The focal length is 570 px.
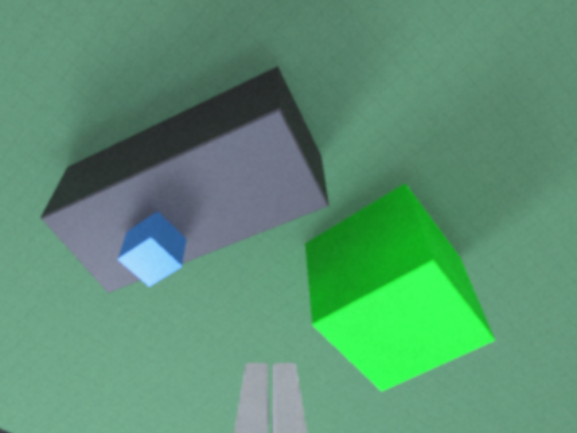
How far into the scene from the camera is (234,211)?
243 mm

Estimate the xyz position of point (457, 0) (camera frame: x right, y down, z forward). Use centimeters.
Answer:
(6.8, -8.7, 24.1)

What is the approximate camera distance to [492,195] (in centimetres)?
29.6

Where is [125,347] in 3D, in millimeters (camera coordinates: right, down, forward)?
(-103, 83, 353)

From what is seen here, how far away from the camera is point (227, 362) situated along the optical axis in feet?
1.193

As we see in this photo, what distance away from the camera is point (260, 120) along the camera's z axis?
219 mm

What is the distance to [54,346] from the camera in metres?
0.350

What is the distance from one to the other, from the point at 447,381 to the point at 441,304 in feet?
0.493

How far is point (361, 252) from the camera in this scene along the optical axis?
27.3cm

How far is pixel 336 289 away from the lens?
0.870 ft

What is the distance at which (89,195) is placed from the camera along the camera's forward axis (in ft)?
0.775

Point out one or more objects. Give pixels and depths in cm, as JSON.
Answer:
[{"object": "cube", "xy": [152, 249], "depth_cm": 22.9}, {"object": "block", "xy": [393, 291], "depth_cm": 24.8}, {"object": "box", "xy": [194, 179], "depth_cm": 23.3}]
